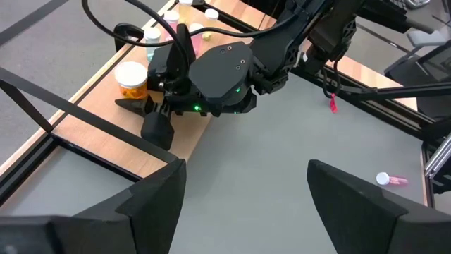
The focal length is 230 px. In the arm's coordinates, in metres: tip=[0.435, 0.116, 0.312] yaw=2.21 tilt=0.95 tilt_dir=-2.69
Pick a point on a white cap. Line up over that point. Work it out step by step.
White cap: at (130, 71)
Spot straight below the gripper: (185, 244)
Gap right in the image: about -0.117 m
Gap up in the image: about 0.214 m
Image right, in the arm's axes = (cos(yaw), sin(yaw)) = (cos(2.21), sin(2.21)) = (-0.597, 0.803)
Image up, in the arm's axes = (-sin(yaw), cos(yaw)) = (-0.803, -0.597)
Move = gap right * image right + gap up * image up = -0.117 * (-0.597, 0.803) + 0.214 * (-0.803, -0.597) = (-0.102, -0.222) m
Target = tip + move = (0.435, 0.116) + (-0.102, -0.222) = (0.333, -0.106) m
Length of the move = sqrt((-0.102)^2 + (-0.222)^2) = 0.244 m
Lined up to begin with (within 0.02 m)? 0.244 >= 0.02, so no
